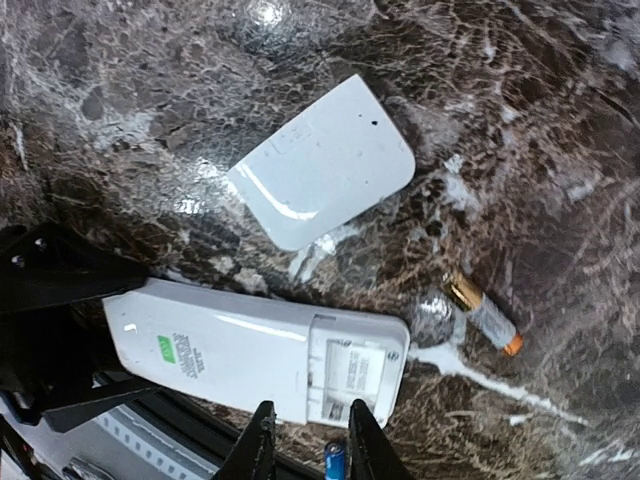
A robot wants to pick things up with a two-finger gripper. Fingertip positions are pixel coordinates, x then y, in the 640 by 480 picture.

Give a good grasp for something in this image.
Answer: [[448, 332], [515, 278]]

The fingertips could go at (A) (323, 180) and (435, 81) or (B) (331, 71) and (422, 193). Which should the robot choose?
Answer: B

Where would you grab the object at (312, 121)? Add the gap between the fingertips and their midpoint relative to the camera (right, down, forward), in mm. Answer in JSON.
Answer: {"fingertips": [[273, 96], [372, 241]], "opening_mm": 58, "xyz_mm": [4, -24, 110]}

